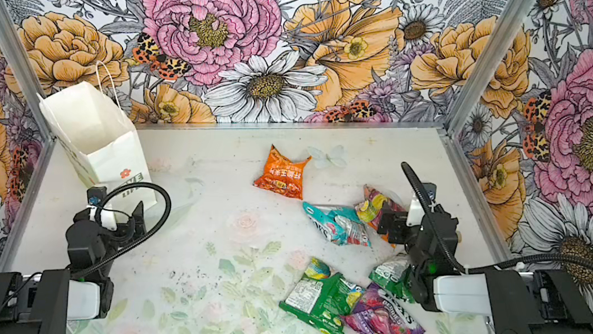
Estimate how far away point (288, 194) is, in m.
1.068
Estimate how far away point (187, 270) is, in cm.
95.5
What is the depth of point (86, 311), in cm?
65.1
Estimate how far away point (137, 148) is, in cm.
89.7
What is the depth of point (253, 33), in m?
1.045
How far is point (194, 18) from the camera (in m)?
1.015
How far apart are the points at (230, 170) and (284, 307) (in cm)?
39.3
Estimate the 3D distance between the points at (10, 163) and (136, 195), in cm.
36.5
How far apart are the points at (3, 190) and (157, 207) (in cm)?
37.7
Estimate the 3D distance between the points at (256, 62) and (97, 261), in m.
0.643
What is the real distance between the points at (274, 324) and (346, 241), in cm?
25.0
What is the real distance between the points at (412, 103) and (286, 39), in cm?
44.4
